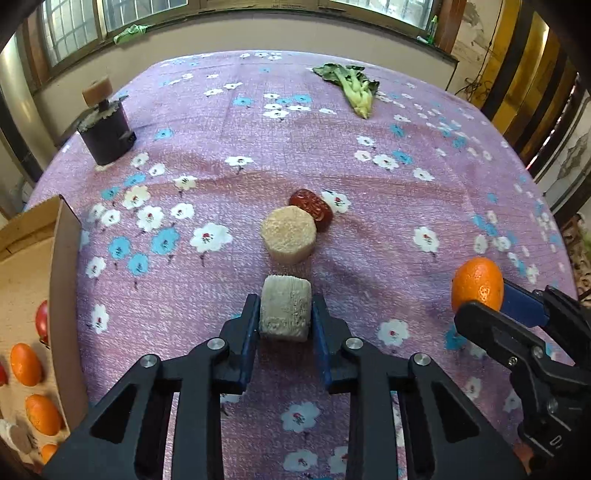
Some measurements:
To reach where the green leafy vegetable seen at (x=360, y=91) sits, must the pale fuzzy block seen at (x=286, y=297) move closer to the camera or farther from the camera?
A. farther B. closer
A.
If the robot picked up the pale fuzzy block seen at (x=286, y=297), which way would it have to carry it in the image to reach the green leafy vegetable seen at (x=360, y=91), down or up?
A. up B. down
A.
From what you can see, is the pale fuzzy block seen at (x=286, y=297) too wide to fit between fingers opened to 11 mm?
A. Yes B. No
A.
